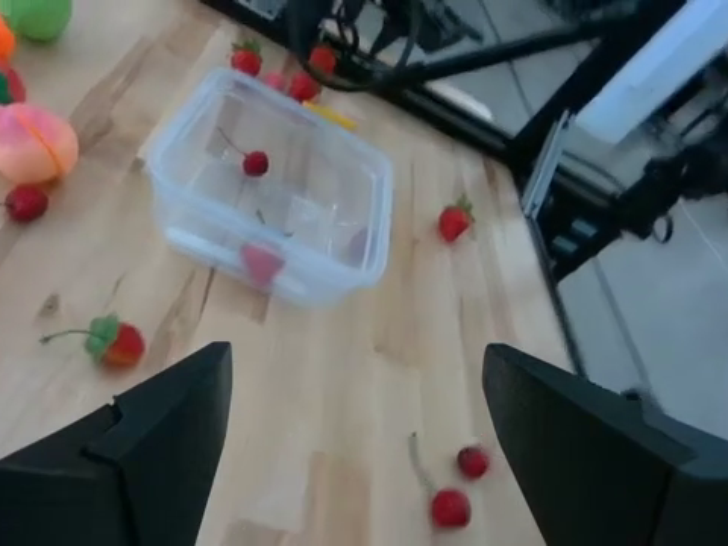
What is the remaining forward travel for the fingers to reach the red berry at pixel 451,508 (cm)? 14.2 cm
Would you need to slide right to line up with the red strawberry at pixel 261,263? no
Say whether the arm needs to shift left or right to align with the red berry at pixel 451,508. right
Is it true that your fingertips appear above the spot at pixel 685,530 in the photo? yes
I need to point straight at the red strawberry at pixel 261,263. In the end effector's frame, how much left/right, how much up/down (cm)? 4.7 cm to the left, then 4.8 cm down
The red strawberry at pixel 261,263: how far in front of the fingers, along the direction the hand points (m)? 0.219 m
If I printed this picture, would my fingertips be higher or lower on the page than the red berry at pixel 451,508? higher
